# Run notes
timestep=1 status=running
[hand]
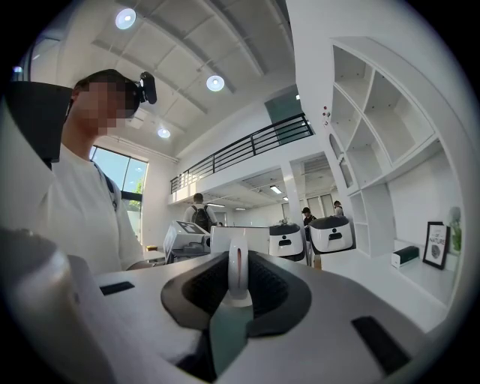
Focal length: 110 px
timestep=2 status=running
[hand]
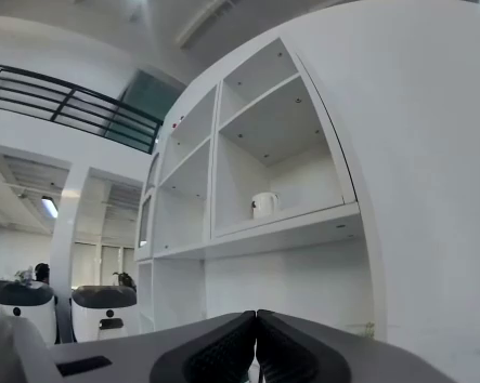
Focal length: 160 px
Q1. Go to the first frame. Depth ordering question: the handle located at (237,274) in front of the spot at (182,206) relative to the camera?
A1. Yes

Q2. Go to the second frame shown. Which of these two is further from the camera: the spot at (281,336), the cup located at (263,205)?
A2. The cup located at (263,205)

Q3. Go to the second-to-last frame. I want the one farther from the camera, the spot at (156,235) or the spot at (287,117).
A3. The spot at (156,235)

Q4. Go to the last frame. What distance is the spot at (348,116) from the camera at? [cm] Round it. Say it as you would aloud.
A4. Forty-six centimetres

